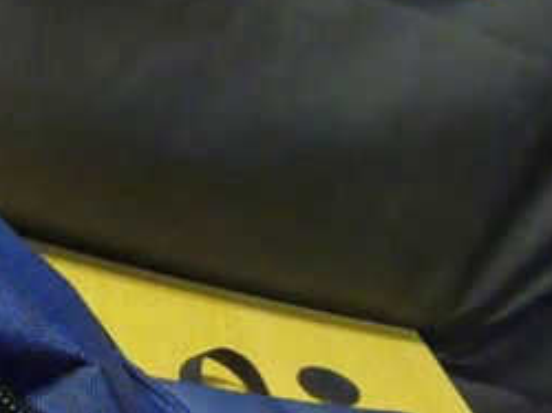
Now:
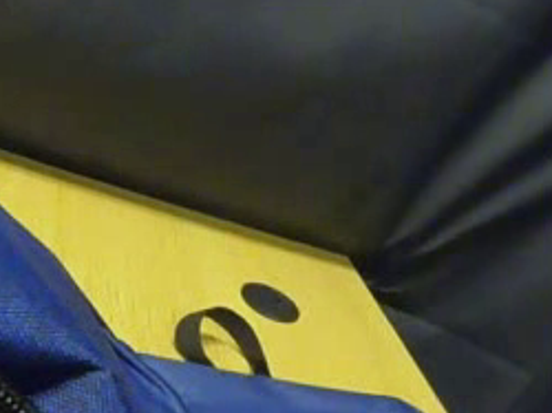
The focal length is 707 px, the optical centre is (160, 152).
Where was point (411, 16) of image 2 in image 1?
[457, 72]
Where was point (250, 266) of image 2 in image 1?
[307, 345]
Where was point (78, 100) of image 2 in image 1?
[117, 187]
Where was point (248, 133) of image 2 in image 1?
[299, 210]
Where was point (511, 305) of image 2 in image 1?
out of view
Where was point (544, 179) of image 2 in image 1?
out of view
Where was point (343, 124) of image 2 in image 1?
[399, 193]
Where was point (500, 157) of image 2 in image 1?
out of view
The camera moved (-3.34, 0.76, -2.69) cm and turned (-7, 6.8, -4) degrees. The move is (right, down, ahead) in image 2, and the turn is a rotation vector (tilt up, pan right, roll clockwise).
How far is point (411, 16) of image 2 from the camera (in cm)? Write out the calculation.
Match in image 1: (457, 72)
Lens distortion: too large to triangulate
Estimated depth ≈ 59.0 cm
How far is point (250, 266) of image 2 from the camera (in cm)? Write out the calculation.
Match in image 1: (307, 345)
Lens distortion: too large to triangulate
Estimated depth ≈ 61.7 cm
